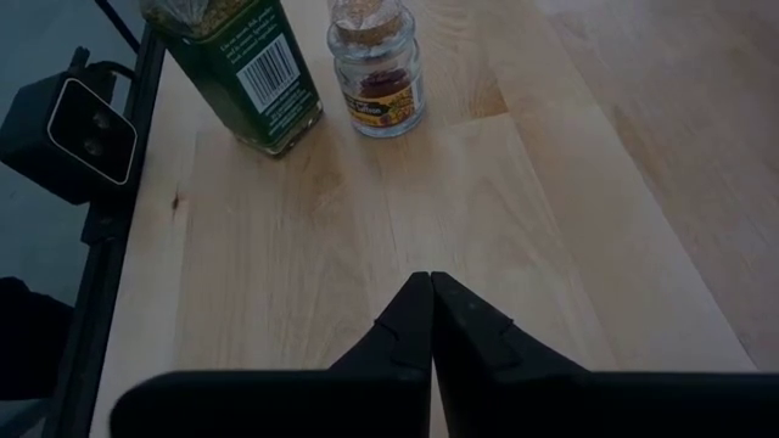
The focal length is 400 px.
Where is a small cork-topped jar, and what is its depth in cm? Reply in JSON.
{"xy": [377, 73], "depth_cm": 17.6}
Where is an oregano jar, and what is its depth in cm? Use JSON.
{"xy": [242, 67], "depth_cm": 17.0}
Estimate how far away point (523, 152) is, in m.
0.19
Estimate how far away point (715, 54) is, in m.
0.20
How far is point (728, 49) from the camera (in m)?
0.20
